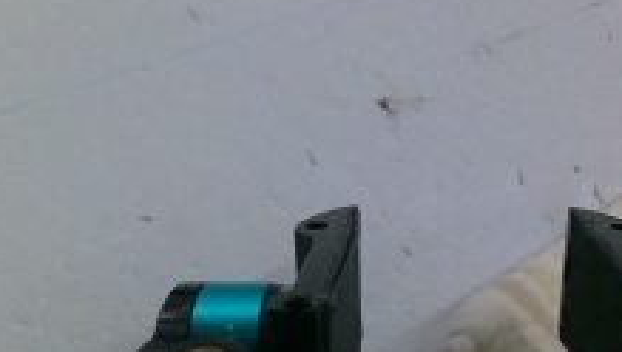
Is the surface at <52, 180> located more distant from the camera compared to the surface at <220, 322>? Yes
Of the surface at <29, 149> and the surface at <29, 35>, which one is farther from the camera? surface at <29, 35>
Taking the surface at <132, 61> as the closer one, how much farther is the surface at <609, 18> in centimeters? 3.7
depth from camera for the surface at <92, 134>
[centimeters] 14.7
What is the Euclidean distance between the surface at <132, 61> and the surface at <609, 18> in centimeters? 15.0
